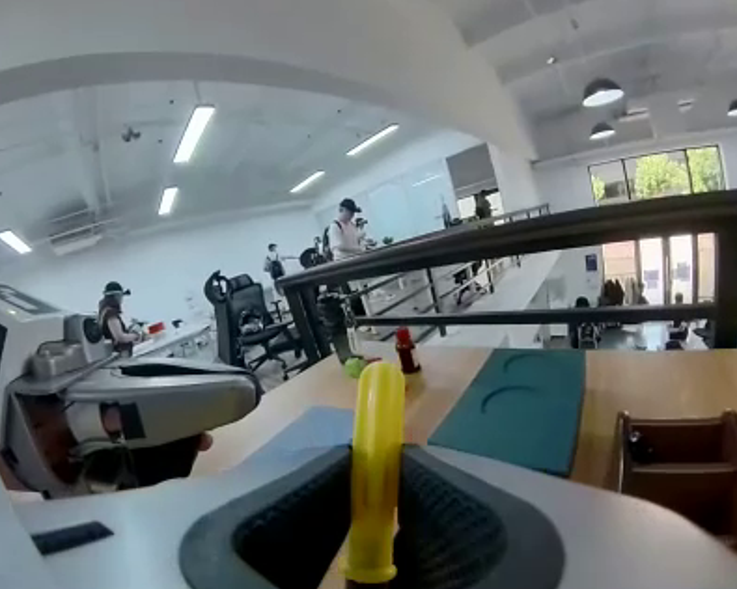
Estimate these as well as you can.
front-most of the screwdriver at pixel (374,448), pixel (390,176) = The screwdriver at pixel (374,448)
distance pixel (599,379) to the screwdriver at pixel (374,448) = 19 inches
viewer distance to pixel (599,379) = 15 inches
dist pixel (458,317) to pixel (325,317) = 15 inches
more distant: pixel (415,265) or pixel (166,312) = Pixel (166,312)
